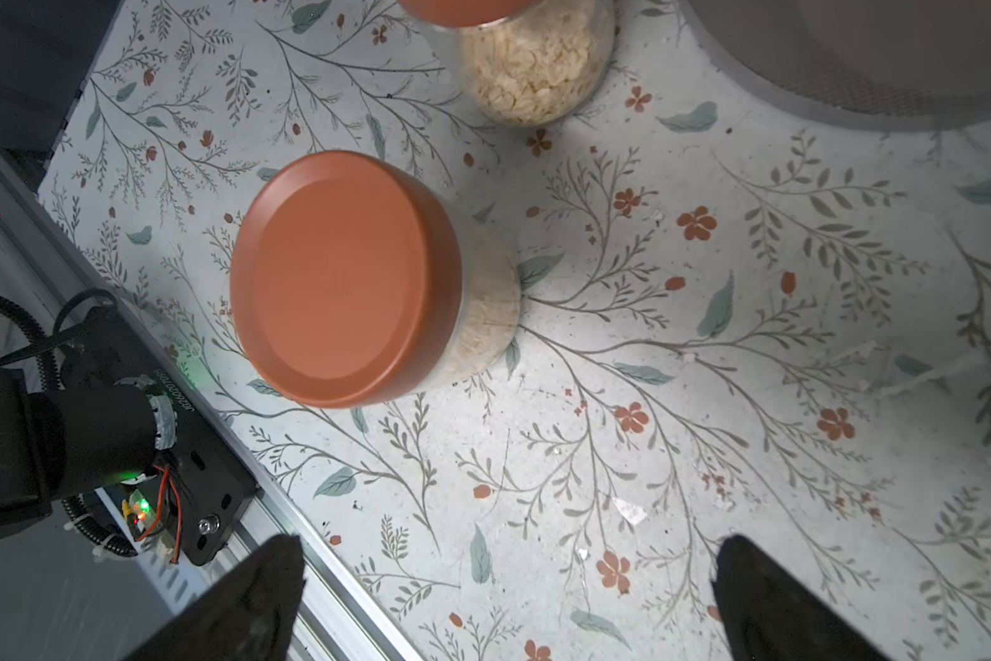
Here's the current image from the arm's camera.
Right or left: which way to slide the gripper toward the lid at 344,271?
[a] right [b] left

[b]

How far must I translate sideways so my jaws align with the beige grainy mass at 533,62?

right 7 mm

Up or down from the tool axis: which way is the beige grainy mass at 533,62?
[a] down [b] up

[b]

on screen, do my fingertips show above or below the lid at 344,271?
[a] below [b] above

[a]

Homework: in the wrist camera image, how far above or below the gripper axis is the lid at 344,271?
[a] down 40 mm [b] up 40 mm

[b]

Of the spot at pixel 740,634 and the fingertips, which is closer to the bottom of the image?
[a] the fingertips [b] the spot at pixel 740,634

[b]

